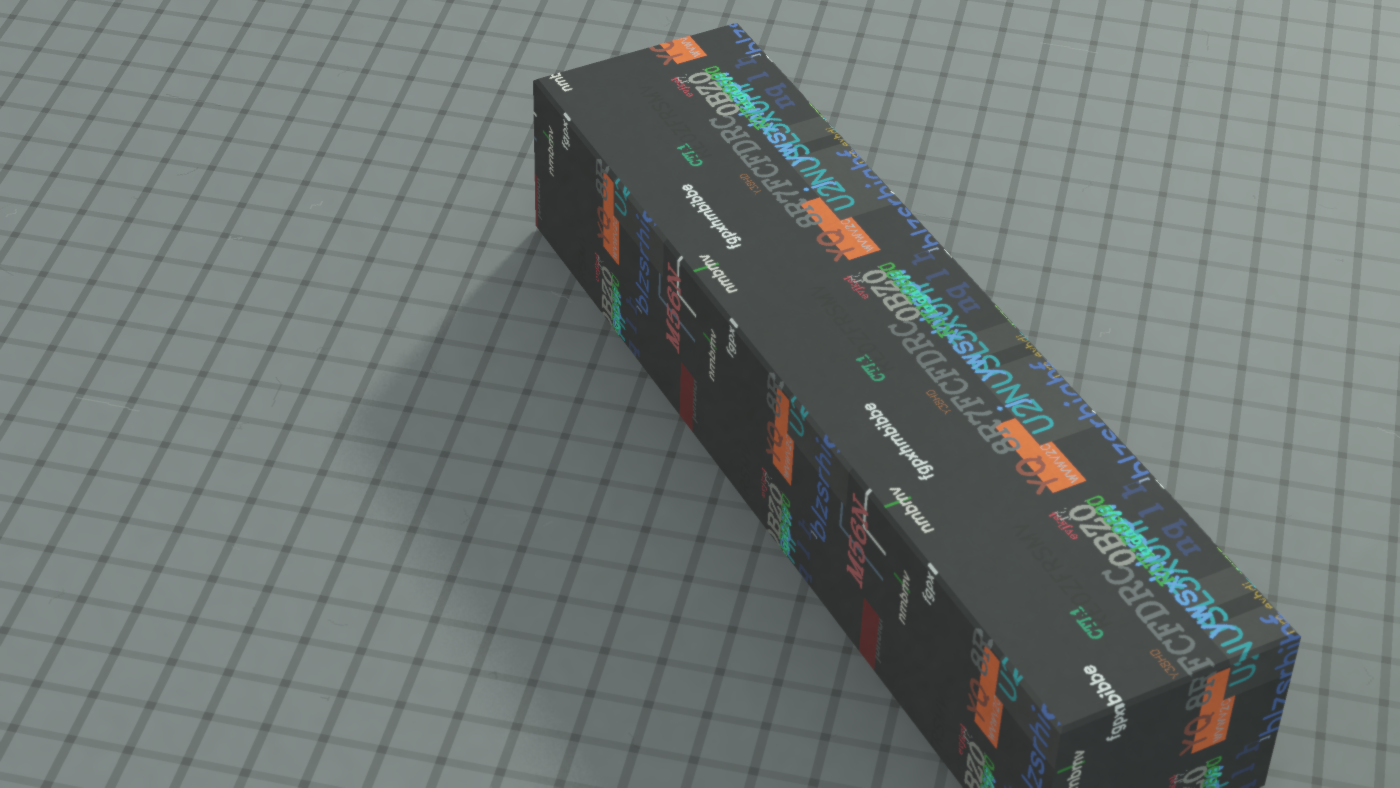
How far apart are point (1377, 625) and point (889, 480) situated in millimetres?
104

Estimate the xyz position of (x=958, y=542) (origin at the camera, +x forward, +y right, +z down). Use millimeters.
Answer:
(492, 45, 26)

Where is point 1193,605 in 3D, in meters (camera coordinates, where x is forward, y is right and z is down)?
(0.482, 0.084, 0.036)

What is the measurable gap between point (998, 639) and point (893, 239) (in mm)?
107

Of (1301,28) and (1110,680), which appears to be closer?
(1110,680)

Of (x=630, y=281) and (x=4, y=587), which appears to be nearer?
(x=4, y=587)

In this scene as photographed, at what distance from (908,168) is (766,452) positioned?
12.3cm

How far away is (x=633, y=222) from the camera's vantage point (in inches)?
22.19

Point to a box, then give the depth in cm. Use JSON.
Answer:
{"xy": [903, 435], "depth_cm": 51.2}

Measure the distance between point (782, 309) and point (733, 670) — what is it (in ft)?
0.228

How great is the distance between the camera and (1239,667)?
0.475 m

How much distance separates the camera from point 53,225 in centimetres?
61.4

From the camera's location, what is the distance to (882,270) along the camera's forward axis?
0.546 meters

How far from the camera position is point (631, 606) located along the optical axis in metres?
0.534

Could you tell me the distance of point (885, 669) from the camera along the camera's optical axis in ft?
1.697

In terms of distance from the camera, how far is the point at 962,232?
2.035 ft

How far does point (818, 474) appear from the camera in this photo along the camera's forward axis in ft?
1.699

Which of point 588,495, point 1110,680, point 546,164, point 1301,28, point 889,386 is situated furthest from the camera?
point 1301,28
